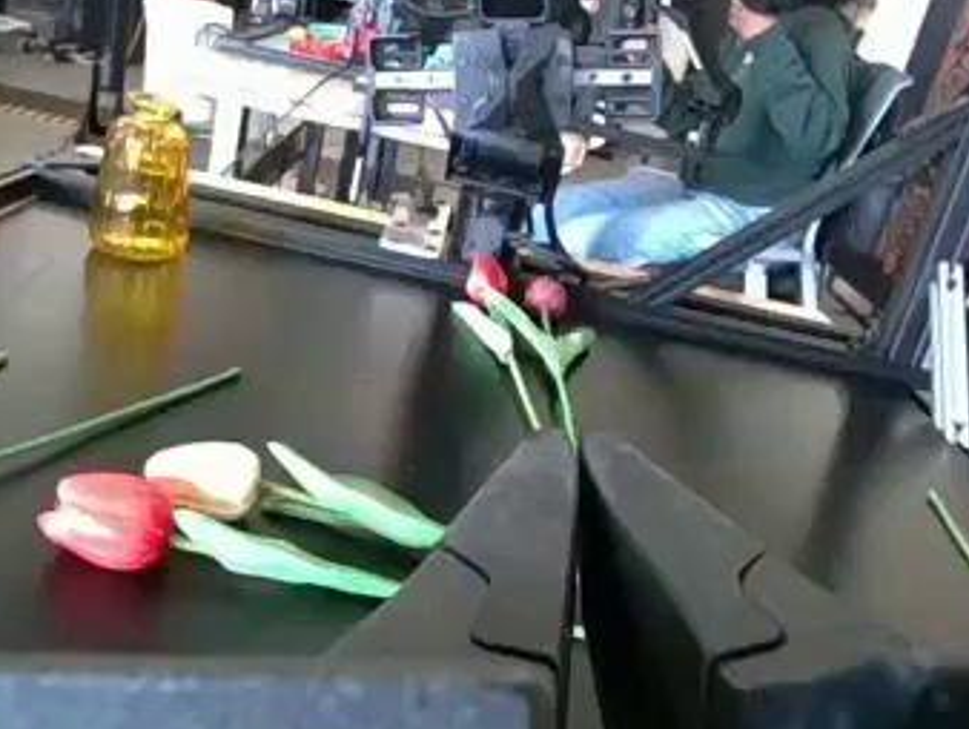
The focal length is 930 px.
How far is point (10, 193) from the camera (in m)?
0.704
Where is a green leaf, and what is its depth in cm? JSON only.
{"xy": [365, 500], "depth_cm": 39.4}
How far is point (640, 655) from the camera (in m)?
0.077
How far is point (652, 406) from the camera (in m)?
0.617
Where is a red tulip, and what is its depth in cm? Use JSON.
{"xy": [104, 523], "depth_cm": 34.4}
